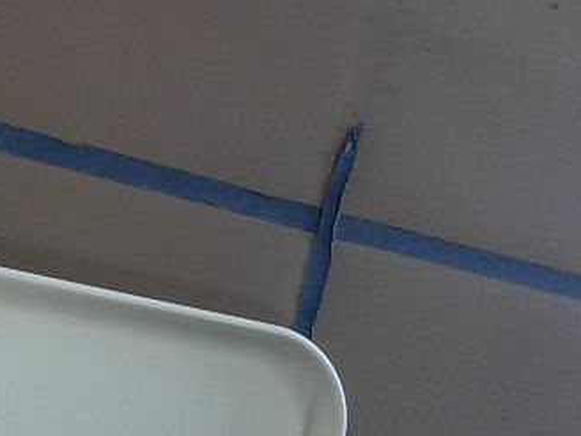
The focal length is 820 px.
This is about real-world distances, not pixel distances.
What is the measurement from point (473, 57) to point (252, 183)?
106 millimetres

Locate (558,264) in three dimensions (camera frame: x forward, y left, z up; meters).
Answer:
(0.355, -0.109, -0.019)

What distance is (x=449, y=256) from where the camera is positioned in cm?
33.5

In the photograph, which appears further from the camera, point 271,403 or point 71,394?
point 271,403

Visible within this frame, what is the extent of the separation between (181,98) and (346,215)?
0.254ft

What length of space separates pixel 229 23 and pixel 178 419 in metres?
0.143

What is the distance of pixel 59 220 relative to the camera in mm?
276

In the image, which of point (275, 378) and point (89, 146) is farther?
point (275, 378)

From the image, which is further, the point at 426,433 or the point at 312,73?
the point at 426,433

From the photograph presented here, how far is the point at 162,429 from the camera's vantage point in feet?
0.951

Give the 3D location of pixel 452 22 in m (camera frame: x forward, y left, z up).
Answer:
(0.333, -0.064, 0.078)

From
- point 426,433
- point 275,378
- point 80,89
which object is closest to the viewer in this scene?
point 80,89

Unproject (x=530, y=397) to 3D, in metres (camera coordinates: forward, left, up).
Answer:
(0.351, -0.096, -0.072)

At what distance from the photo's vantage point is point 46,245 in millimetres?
275

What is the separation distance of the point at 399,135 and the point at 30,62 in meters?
0.142

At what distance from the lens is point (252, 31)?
301 mm

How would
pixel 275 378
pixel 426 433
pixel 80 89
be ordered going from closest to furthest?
pixel 80 89, pixel 275 378, pixel 426 433

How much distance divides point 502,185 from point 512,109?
0.031 meters

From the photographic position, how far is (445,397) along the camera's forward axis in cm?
33.6

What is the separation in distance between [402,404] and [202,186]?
4.56 inches

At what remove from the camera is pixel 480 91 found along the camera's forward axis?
0.339 m

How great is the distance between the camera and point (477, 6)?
1.106 feet

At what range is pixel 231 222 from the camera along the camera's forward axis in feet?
0.985
